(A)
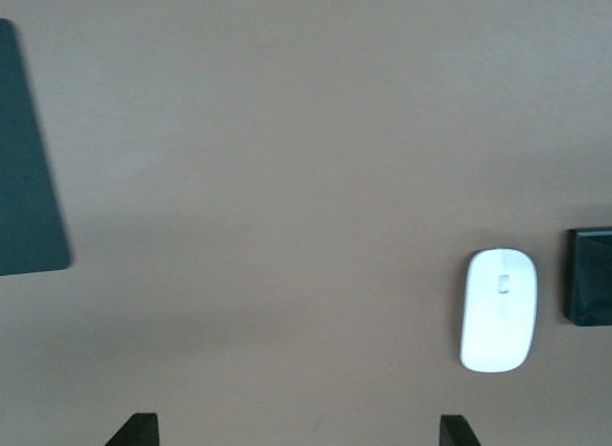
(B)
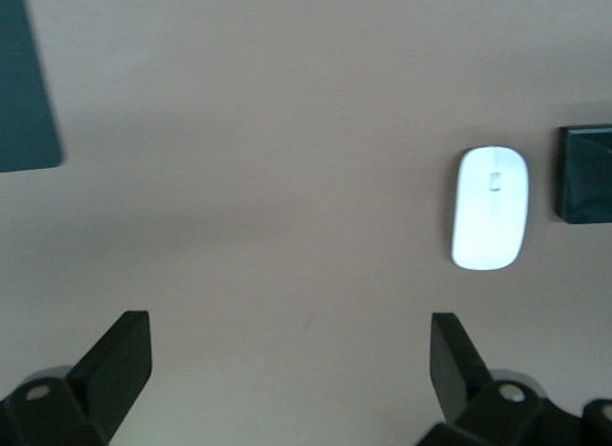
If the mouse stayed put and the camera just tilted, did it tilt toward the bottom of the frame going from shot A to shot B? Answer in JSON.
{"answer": "yes"}
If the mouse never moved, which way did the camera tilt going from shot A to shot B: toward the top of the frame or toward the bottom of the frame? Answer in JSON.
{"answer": "toward the bottom of the frame"}
